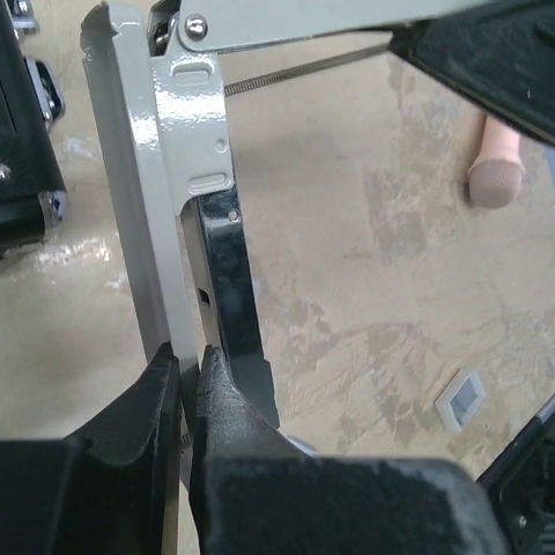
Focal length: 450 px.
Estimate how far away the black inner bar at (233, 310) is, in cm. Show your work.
Real span ≈ 1.7 cm
Opposite edges: (203, 316), (256, 306)
Span in the image = √((256 - 203)² + (316 - 306)²) = 54 px
Depth = focal length × real span / span in the image = 450 × 1.7 / 54 = 14.2 cm
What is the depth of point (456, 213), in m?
0.446
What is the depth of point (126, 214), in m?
0.122
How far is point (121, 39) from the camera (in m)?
0.101
